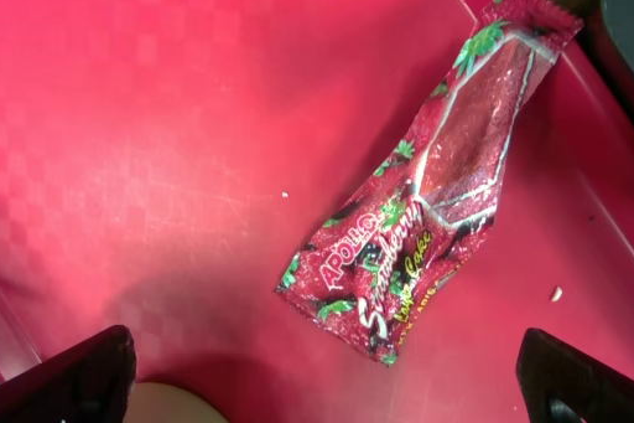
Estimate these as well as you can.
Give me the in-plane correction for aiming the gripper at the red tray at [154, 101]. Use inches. left: 3.0 inches, then up: 1.4 inches
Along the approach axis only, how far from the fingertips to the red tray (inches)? 4.2 inches
